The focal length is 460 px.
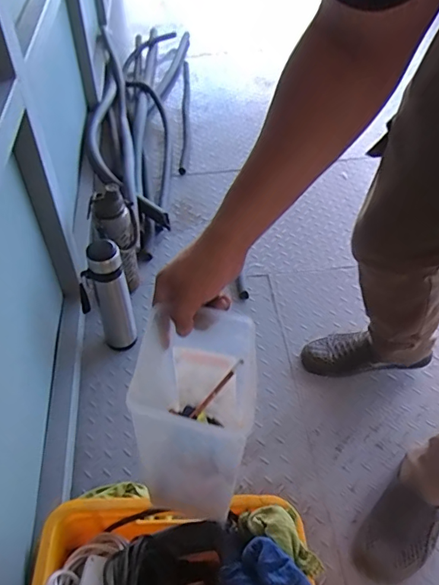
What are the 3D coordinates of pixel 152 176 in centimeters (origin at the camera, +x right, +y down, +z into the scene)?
(-21.8, -36.2, 151.6)

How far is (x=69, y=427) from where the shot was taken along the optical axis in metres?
0.899

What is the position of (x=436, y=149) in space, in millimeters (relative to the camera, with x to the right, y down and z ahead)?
(258, -167, 606)

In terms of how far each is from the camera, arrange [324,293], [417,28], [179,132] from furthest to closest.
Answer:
[179,132] > [324,293] > [417,28]

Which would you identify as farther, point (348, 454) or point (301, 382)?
point (301, 382)

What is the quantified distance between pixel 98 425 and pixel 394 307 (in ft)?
2.042

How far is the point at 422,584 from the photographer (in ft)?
2.444

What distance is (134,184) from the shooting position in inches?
53.02

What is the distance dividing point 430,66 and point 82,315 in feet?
2.644

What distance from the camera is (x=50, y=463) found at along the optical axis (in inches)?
31.93

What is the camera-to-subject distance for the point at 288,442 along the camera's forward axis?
913 mm

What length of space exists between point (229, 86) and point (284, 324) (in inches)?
44.33

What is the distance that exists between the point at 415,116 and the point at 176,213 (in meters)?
0.889

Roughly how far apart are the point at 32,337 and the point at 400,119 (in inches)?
27.79

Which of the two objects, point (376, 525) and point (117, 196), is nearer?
point (376, 525)

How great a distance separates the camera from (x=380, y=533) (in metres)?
0.759

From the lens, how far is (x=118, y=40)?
205.8 centimetres

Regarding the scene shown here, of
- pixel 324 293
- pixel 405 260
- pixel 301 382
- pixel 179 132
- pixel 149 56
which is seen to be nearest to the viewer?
pixel 405 260

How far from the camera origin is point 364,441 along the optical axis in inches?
36.59

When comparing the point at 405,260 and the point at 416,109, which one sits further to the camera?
the point at 405,260

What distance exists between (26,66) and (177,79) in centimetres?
117.7

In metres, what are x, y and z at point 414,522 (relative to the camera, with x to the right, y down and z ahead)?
(0.331, 0.391, 0.763)

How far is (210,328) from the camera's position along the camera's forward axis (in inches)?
20.98
